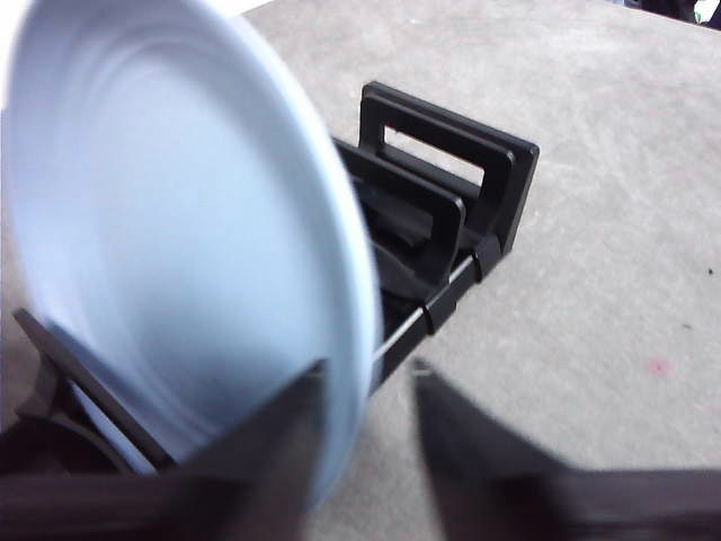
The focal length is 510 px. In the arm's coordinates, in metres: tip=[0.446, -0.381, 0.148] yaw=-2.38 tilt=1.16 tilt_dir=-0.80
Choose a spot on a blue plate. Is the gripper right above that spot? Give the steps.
Blue plate: at (180, 237)
Spot straight below the gripper: (369, 393)
Offset right in the image ~ -0.068 m
Offset up in the image ~ 0.066 m
Image right, in the arm's axes = (cos(yaw), sin(yaw)) = (cos(-2.38), sin(-2.38)) = (-0.724, -0.690)
Image up, in the arm's axes = (-sin(yaw), cos(yaw)) = (0.690, -0.724)
Move = offset right * image right + offset up * image up = -0.068 * (-0.724, -0.690) + 0.066 * (0.690, -0.724) = (0.095, -0.001) m
Goal = tip + move = (0.446, -0.381) + (0.095, -0.001) = (0.541, -0.382) m
Length of the move = sqrt(0.095**2 + (-0.001)**2) = 0.095 m
Lined up (within 0.02 m)? 0.095 >= 0.02, so no
